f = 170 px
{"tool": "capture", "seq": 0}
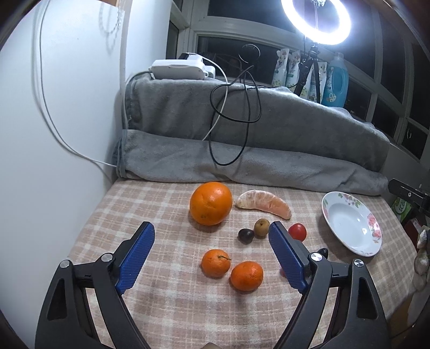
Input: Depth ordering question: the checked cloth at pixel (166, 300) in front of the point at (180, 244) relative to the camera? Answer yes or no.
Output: yes
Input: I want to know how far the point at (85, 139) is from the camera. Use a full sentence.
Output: From where the picture was taken, the point at (85, 139) is about 8.8 in away.
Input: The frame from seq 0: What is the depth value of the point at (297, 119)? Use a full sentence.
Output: The camera is separated from the point at (297, 119) by 12.7 in.
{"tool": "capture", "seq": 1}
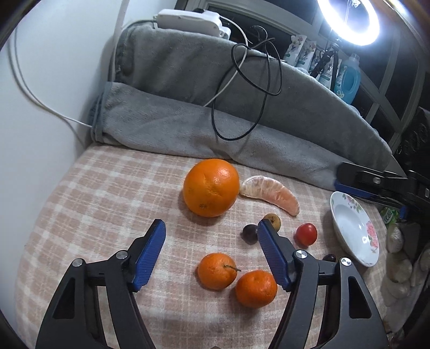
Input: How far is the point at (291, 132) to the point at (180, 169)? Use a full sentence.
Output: Measured in 3D, the distance from the point at (291, 132) to the point at (180, 169) is 9.4 in.
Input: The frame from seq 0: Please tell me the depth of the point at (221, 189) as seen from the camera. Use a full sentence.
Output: Along the camera's viewing axis, the point at (221, 189) is 9.9 in out.
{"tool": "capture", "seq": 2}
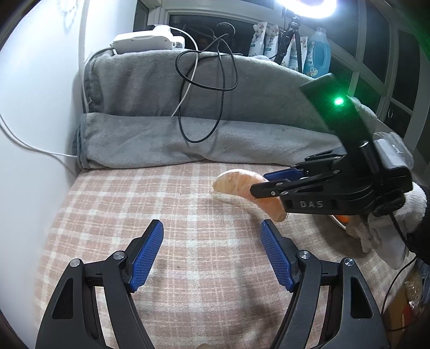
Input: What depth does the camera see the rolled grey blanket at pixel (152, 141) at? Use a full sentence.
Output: The rolled grey blanket at pixel (152, 141) is at a depth of 10.8 in.
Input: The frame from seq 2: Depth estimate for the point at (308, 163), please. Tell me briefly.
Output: The point at (308, 163) is at a depth of 6.8 in.
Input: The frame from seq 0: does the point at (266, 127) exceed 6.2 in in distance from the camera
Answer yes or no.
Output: yes
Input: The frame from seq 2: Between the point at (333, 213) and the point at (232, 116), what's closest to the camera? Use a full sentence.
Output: Of the point at (333, 213) and the point at (232, 116), the camera is closer to the point at (333, 213).
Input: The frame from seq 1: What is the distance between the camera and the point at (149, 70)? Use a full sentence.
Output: The distance from the camera to the point at (149, 70) is 9.0 in.
